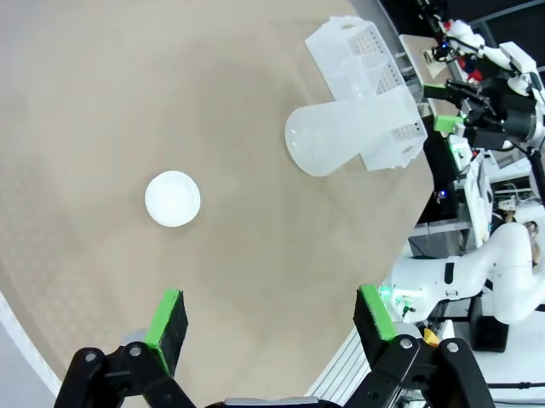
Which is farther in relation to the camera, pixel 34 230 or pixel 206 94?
pixel 206 94

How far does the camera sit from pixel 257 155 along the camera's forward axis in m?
0.37

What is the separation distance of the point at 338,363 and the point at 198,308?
1.508 feet

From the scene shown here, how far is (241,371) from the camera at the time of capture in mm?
303

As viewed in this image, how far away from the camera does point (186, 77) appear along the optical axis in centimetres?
31.9

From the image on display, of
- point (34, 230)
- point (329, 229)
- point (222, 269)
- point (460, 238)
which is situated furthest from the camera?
point (460, 238)

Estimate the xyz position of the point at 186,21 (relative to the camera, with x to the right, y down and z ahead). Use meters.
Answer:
(-0.106, -0.238, 0.328)

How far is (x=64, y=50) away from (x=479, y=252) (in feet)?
2.90

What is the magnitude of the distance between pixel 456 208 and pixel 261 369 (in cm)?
266.6

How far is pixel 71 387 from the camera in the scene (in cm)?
6.8

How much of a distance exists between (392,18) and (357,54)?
13.669 feet

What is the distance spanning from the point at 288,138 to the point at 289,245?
0.14m

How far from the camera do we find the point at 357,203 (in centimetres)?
50.2

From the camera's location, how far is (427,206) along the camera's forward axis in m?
2.43

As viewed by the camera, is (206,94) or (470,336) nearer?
(206,94)

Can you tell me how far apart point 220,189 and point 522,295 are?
0.66m

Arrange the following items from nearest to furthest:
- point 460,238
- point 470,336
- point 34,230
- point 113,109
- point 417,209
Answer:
point 34,230
point 113,109
point 417,209
point 470,336
point 460,238

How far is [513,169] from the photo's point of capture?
8.400 ft

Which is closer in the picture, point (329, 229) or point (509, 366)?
point (329, 229)

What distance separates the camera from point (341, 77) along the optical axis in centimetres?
48.2

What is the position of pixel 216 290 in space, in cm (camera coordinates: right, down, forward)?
(-5.5, 8.2, 30.3)

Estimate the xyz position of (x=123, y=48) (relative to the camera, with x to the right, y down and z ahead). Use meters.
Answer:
(-0.156, -0.172, 0.268)

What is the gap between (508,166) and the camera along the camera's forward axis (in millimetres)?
2557
